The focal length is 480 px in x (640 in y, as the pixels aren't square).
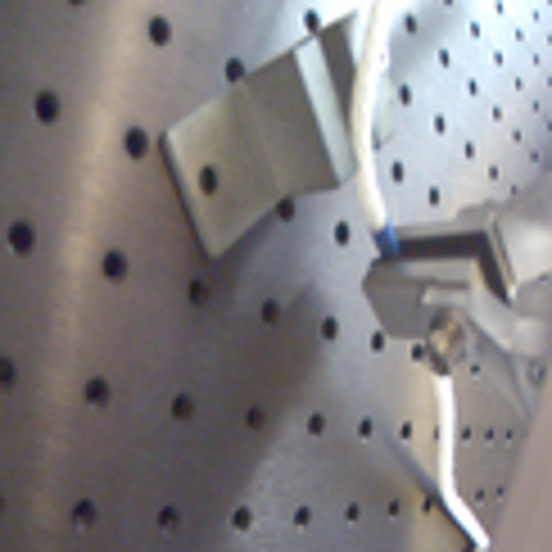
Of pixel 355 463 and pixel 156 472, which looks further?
pixel 355 463

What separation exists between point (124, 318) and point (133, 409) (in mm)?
18

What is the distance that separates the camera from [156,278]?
0.121 metres

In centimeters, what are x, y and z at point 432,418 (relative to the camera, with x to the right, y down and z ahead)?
(6.7, 4.6, 19.3)

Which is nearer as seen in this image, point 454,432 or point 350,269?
point 350,269

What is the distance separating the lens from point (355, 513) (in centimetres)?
17.0

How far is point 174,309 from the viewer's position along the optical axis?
0.409 ft

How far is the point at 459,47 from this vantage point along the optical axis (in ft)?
0.659

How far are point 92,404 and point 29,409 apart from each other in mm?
17

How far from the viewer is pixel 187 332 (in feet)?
0.417

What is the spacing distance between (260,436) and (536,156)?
0.712ft

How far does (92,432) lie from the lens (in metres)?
0.112

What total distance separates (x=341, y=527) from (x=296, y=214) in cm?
8.6

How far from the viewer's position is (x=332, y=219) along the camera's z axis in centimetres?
15.7

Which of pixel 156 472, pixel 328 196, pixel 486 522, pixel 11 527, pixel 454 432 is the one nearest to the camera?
pixel 11 527

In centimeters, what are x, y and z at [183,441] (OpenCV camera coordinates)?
(-2.6, 3.4, 12.7)

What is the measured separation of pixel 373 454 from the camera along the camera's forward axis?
0.563ft

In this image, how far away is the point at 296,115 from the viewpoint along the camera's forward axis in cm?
12.1

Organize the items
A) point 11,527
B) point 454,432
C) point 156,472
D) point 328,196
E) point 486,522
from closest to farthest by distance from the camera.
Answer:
1. point 11,527
2. point 156,472
3. point 328,196
4. point 454,432
5. point 486,522

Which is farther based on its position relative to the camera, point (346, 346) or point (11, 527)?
point (346, 346)

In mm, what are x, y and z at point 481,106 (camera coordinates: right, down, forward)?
(101, -63, 213)

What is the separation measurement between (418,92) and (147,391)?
5.35 inches

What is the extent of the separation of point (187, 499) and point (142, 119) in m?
0.079
